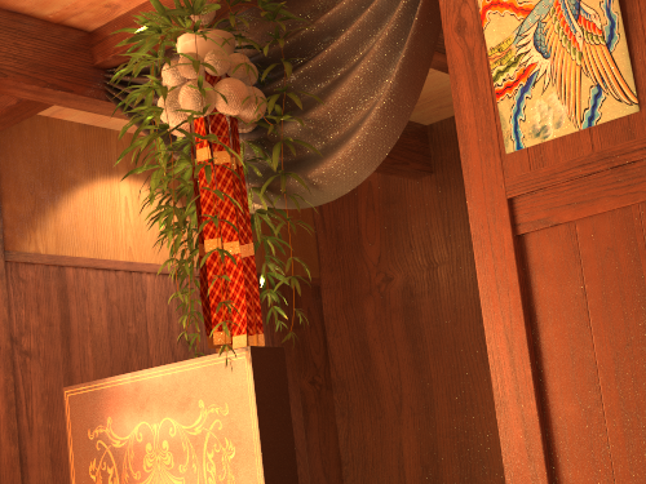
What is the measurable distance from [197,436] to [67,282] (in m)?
1.75

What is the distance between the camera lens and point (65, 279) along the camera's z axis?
4860 mm

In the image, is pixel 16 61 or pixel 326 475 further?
pixel 326 475

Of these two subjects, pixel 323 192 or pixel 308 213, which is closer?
pixel 323 192

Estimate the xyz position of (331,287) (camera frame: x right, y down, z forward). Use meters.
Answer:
(0.05, 0.24, 6.02)

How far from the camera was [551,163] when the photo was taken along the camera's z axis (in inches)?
113

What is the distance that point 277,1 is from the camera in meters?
3.73

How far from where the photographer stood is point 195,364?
132 inches

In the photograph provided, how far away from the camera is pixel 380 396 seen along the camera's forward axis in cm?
573

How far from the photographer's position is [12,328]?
15.1ft

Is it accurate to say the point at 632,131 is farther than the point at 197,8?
No

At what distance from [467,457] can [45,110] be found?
2464 millimetres

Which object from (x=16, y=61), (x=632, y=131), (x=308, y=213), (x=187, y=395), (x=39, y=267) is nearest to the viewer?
(x=632, y=131)

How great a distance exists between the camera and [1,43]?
3.89 metres

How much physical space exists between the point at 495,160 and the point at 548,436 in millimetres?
726

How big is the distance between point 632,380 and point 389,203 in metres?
3.19

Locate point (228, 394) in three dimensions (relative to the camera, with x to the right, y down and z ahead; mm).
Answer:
(-270, 435, 3259)

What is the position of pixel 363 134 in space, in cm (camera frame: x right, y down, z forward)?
(12, -31, 334)

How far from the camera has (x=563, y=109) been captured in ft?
9.32

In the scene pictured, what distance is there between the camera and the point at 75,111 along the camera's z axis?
4.97 meters

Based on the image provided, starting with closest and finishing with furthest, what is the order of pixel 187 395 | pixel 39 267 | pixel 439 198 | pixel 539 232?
1. pixel 539 232
2. pixel 187 395
3. pixel 39 267
4. pixel 439 198

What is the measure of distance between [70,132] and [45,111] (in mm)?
165

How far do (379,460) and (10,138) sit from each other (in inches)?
92.7
